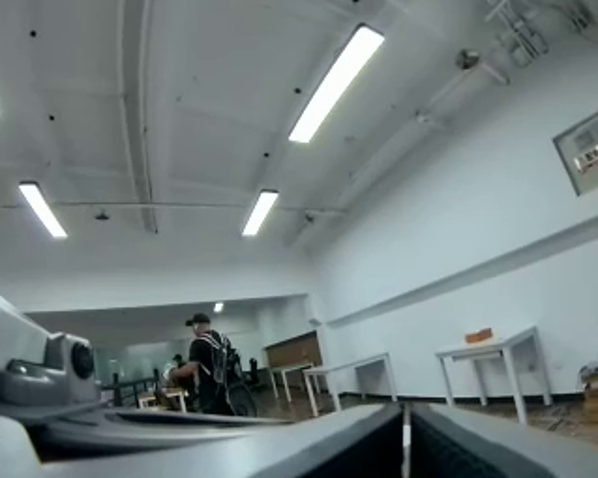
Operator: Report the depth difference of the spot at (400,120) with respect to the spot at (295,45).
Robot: 0.52 metres farther.
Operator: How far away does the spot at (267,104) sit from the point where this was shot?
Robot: The spot at (267,104) sits about 2.91 metres away.
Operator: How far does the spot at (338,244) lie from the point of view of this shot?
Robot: About 4.73 metres.
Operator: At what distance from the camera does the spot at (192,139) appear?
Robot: Maybe 3.31 metres.
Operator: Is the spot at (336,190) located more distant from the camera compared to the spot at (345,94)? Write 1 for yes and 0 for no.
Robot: 1
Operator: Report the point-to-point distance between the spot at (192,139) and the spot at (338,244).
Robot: I'd say 2.64 metres.
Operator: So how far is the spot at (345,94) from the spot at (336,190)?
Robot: 1.58 metres or so.
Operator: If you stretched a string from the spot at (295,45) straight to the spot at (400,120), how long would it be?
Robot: approx 1.30 metres
